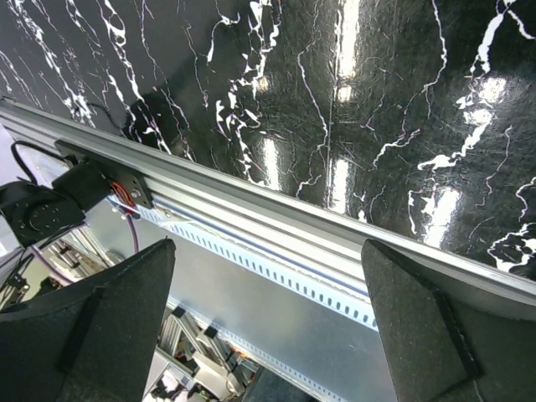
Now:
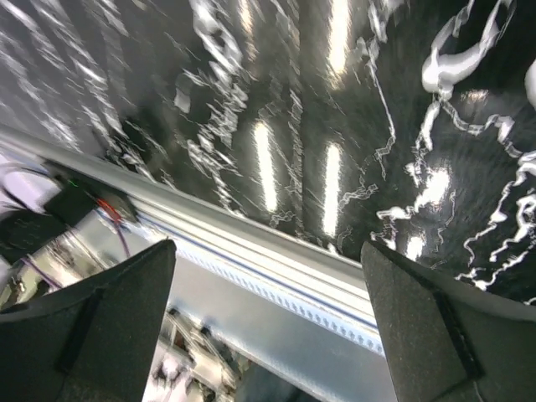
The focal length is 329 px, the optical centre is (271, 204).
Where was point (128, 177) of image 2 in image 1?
[145, 155]
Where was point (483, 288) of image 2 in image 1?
[534, 248]
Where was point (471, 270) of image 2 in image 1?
[521, 226]
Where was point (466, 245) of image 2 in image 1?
[519, 194]
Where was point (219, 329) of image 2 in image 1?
[225, 330]
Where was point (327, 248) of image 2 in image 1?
[355, 215]
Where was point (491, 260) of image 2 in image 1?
out of view
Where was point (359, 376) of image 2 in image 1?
[378, 373]
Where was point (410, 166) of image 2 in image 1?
[461, 99]
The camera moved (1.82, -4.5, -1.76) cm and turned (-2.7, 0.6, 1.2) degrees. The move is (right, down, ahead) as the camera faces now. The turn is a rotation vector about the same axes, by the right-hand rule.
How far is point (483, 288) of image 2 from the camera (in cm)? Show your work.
Match in image 1: (534, 248)
Lens distortion: small
With the camera's turn undone = (534, 248) rotated by (2.7, -0.6, -1.2) degrees = (528, 227)
Parallax in y = 227 - 288 = -61 px
Pixels from centre = 227 - 204 = 23 px
Depth = (focal length * move down - pixels from centre * move ahead) / parallax = (329 * (-4.5) - 23 * (-1.76)) / (-61) = (-1480.5 - (-40.48)) / (-61) = -1440.02 / (-61) = 23.6 cm
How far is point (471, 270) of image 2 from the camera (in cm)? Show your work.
Match in image 1: (521, 226)
Lens distortion: small
With the camera's turn undone = (521, 226) rotated by (2.7, -0.6, -1.2) degrees = (515, 205)
Parallax in y = 205 - 270 = -65 px
Pixels from centre = 205 - 204 = 1 px
Depth = (focal length * move down - pixels from centre * move ahead) / parallax = (329 * (-4.5) - 1 * (-1.76)) / (-65) = (-1480.5 - (-1.76)) / (-65) = -1478.74 / (-65) = 22.7 cm
